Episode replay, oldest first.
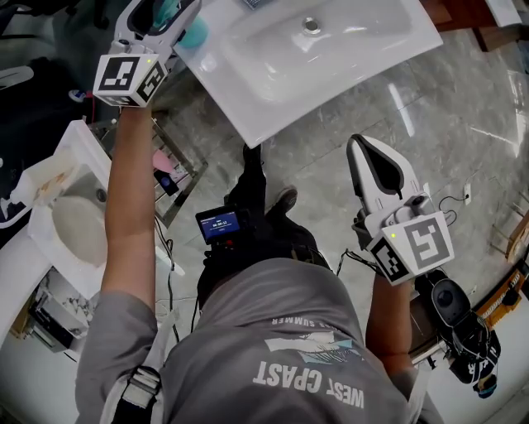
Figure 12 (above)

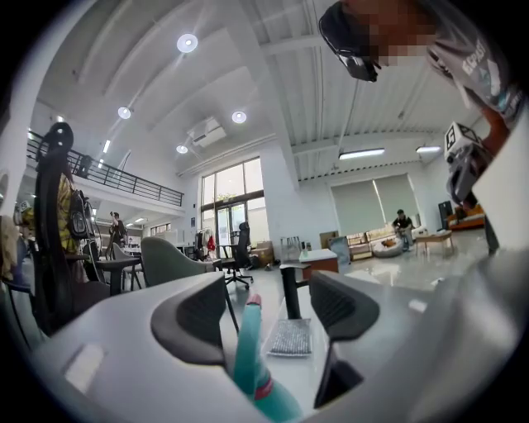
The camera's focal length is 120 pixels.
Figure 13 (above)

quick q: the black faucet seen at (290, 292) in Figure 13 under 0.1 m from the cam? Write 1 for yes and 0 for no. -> 0
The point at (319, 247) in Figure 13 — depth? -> About 3.85 m.
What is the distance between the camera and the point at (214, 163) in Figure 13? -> Looks like 5.75 m.
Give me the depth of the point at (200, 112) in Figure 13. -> 3.92 m or so.
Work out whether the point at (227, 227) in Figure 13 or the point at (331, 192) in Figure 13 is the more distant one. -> It would be the point at (227, 227) in Figure 13.
